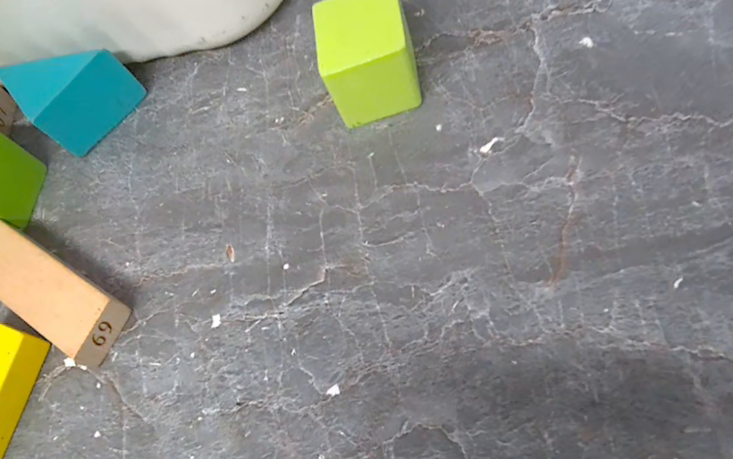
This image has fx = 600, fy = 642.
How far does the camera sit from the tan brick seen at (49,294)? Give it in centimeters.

22.5 cm

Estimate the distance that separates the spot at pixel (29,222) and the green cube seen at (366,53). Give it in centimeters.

16.6 cm

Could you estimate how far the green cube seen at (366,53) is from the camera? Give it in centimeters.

20.7 cm

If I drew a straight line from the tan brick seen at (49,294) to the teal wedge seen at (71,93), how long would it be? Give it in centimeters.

7.7 cm

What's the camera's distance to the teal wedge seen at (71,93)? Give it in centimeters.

24.7 cm

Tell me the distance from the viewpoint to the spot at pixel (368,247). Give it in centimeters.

21.3 cm

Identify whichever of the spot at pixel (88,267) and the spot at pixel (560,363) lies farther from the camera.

the spot at pixel (88,267)

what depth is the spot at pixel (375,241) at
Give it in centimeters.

21.3 cm

